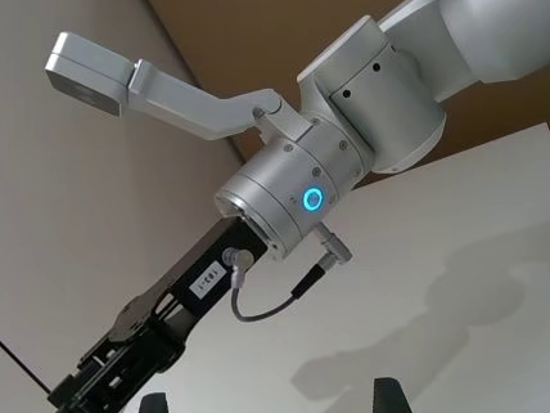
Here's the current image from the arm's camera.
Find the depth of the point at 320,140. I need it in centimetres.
29.4 cm
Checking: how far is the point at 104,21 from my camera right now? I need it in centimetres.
77.0 cm
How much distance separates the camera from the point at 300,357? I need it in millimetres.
518 mm
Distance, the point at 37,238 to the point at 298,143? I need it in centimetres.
41.6 cm
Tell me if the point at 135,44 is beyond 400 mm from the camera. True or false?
true
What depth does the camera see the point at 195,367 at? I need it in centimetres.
57.8 cm
